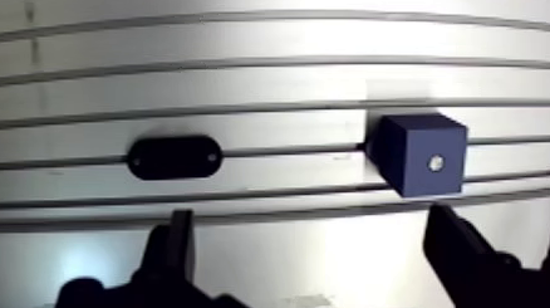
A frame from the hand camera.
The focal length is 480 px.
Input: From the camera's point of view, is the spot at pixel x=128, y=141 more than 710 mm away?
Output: No
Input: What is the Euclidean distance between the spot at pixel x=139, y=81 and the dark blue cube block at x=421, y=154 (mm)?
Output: 306 mm
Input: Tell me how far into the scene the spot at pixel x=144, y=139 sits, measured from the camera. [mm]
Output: 516 mm
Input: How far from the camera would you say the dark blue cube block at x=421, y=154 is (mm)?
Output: 488 mm
